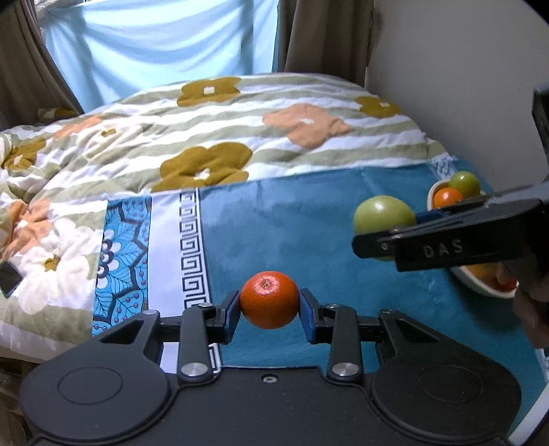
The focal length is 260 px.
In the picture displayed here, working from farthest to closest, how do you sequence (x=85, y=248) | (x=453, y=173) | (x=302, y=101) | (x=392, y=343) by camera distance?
(x=302, y=101), (x=85, y=248), (x=453, y=173), (x=392, y=343)

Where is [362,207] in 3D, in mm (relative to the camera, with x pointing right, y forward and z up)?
(73, 194, 24)

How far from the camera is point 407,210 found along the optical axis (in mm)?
184

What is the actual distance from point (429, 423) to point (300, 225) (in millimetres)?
261

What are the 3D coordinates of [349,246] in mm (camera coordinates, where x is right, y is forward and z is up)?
(87, 275, -10)

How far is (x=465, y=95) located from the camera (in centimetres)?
67.0

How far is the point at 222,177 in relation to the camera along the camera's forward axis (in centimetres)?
62.1

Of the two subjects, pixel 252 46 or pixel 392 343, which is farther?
pixel 252 46

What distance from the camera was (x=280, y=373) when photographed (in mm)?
63

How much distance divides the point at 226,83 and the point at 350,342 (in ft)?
3.721

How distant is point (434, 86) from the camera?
80.3 centimetres

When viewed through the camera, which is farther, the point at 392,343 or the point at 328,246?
the point at 328,246

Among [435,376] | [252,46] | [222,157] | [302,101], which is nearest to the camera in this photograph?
[435,376]

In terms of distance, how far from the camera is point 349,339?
0.077 metres

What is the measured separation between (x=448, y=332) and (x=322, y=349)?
0.144 meters

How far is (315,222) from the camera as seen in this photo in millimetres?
295

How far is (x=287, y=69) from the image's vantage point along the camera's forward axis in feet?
3.957

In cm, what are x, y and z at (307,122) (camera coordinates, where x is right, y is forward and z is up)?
(12.4, 78.5, 38.4)

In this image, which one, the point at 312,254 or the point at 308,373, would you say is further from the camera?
the point at 312,254

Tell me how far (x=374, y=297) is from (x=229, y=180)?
0.469 metres

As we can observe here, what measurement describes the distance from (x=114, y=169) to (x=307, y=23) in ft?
3.824

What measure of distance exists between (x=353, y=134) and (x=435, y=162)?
17.25 inches

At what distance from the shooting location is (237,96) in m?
0.891
